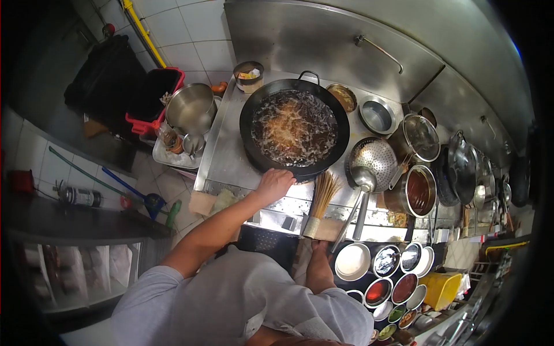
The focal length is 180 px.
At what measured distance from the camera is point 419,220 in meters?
0.690

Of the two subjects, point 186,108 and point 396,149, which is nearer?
point 396,149

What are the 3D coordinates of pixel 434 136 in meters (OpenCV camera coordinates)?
(0.826, -0.140, 0.583)

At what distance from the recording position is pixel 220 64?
1044 mm

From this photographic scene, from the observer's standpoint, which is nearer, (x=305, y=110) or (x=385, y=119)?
(x=305, y=110)

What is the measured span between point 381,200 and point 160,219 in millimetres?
1673

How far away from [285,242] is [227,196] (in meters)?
0.875

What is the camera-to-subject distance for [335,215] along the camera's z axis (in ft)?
2.449

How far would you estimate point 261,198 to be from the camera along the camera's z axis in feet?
1.601

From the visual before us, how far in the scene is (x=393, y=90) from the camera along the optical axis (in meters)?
0.850

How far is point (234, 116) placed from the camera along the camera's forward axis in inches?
34.96

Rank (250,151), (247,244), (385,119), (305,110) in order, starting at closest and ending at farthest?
(250,151) < (305,110) < (385,119) < (247,244)

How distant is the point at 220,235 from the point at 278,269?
0.578 feet

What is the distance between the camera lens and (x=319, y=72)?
1.048m

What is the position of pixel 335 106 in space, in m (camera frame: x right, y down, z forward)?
(0.286, -0.250, 0.701)

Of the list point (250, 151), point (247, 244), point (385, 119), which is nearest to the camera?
point (250, 151)

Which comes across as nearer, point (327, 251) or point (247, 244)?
point (327, 251)

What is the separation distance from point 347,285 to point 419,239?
513mm

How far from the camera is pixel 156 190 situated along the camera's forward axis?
1435 millimetres

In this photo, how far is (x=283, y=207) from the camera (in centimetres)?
77.3

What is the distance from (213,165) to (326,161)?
20.07 inches

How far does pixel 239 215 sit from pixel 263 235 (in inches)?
40.06

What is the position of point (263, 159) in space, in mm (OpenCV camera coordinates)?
(-22, -18, 670)
